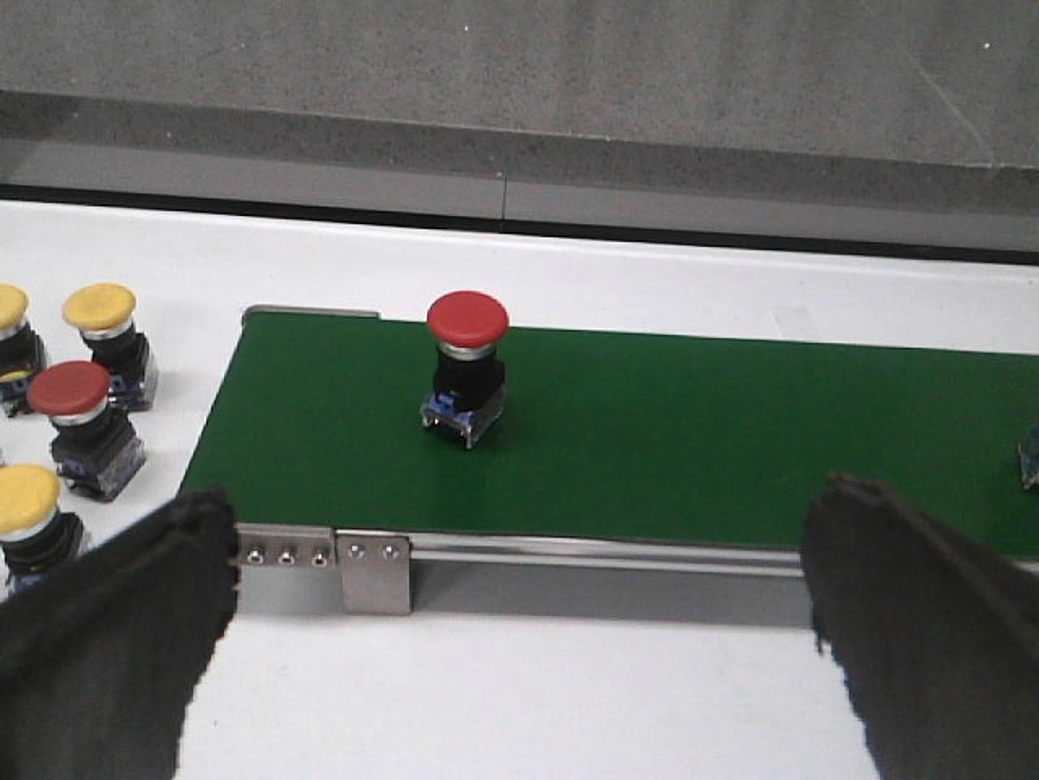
Q: With the gripper at the image centre, which of its sides is more likely to bump the yellow button @ x=99, y=307, right or left?
A) right
B) left
A: B
Q: To put a marker next to the yellow button @ x=99, y=307 on the side nearest the red button @ x=466, y=317, should it go on the left or right of the yellow button @ x=99, y=307 in the photo?
A) left
B) right
A: B
